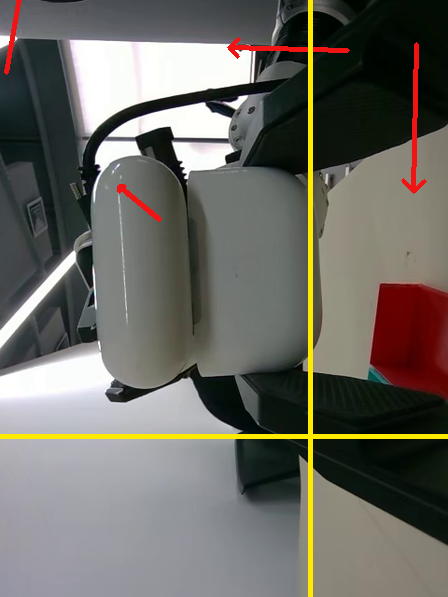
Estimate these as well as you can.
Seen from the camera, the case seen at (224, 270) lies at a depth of 3 inches.
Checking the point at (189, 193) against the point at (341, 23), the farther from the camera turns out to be the point at (341, 23).
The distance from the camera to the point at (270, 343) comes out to 3 inches.
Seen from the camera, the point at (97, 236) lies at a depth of 3 inches.
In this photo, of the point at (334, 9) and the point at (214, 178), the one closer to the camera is the point at (214, 178).
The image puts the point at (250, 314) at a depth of 3 inches.
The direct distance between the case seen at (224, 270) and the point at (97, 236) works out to 1 inch.
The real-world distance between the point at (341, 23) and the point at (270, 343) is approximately 11 inches.
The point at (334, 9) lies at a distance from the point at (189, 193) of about 10 inches.
